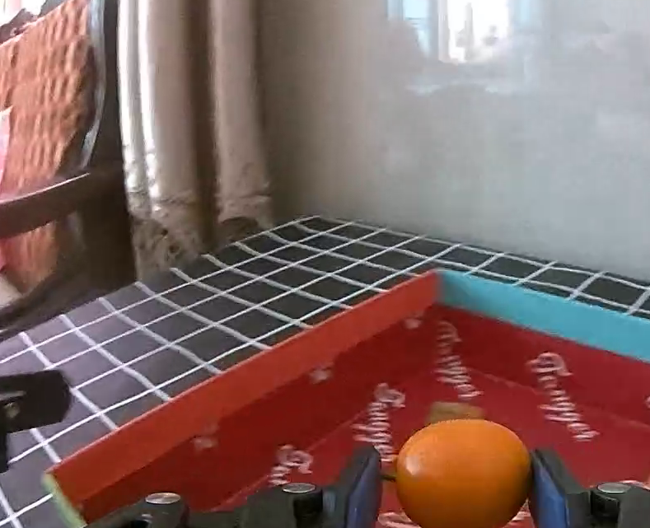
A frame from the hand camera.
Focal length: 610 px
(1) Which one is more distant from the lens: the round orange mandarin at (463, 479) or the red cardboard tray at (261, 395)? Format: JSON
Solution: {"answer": "red cardboard tray"}
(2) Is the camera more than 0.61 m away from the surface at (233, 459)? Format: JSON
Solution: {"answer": false}
